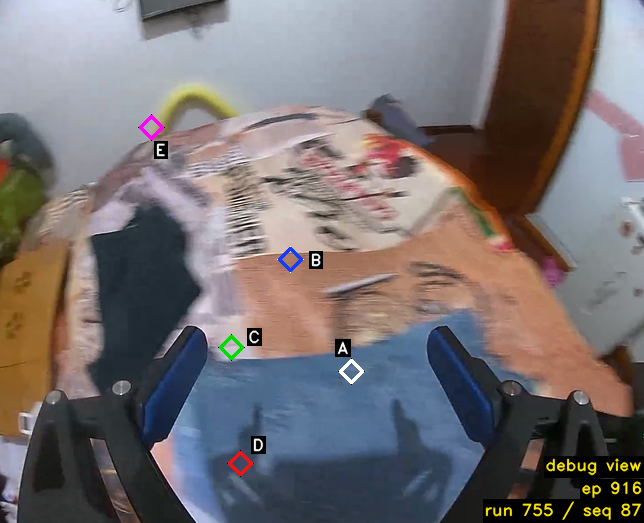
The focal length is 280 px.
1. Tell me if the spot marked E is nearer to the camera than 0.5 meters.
No
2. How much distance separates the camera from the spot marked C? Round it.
0.28 meters
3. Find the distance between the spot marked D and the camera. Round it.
0.18 meters
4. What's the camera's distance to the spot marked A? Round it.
0.26 meters
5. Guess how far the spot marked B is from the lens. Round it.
0.36 meters
